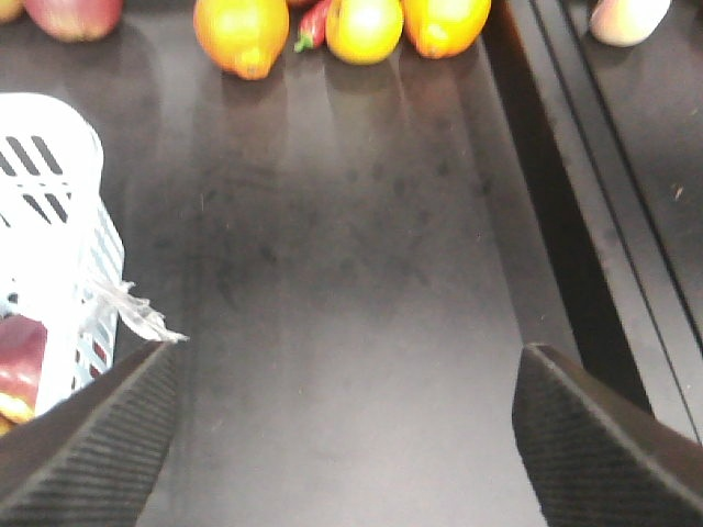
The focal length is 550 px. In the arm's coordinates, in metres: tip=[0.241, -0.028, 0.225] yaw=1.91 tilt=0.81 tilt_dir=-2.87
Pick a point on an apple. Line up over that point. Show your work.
Apple: pixel (21, 368)
Going straight down, the gripper lands at: (316, 463)
Error right in the picture ≈ -0.189 m
Error up in the picture ≈ 0.051 m
Picture right, in the arm's axes = (cos(yaw), sin(yaw)) = (cos(1.91), sin(1.91)) = (-0.333, 0.943)
Picture up, in the arm's axes = (-sin(yaw), cos(yaw)) = (-0.943, -0.333)
Move = error right · picture right + error up · picture up = -0.189 · (-0.333, 0.943) + 0.051 · (-0.943, -0.333) = (0.015, -0.195) m
Goal = tip + move = (0.241, -0.028) + (0.015, -0.195) = (0.256, -0.223) m
Distance to move = √(0.015² + (-0.195)²) = 0.196 m
Lined up before the move (within 0.02 m)? 0.196 ≥ 0.02, so no
